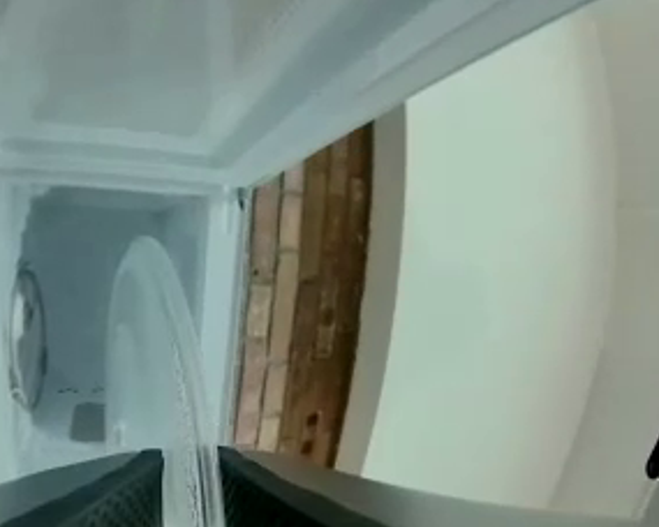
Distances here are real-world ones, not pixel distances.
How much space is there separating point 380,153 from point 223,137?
62.0cm

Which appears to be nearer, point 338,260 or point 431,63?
point 431,63

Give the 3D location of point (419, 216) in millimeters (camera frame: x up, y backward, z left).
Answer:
(97, -772, -188)

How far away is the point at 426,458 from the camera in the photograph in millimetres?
882

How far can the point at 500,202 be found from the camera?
3.182 ft

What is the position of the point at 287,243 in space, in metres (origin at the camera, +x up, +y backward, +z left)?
(0.042, -0.746, 0.085)

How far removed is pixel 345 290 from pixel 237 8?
74.0 cm

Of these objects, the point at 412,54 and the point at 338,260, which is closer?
the point at 412,54

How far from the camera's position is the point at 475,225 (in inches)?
35.32

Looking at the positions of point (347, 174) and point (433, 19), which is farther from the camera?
point (347, 174)

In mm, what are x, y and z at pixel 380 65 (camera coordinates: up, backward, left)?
(78, -138, -25)

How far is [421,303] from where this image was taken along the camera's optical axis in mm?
793

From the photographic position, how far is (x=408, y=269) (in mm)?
759

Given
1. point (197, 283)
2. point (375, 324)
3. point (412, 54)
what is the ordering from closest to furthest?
point (412, 54), point (197, 283), point (375, 324)

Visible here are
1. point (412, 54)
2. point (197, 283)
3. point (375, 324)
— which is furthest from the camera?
point (375, 324)

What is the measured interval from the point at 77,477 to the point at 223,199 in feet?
0.858

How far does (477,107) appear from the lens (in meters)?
0.907

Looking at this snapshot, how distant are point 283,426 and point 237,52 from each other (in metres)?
0.799

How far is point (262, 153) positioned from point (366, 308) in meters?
0.580

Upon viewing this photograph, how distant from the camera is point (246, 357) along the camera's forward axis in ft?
2.299

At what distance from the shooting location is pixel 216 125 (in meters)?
0.189

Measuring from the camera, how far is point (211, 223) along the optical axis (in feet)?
0.966

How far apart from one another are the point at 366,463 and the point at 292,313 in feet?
1.224
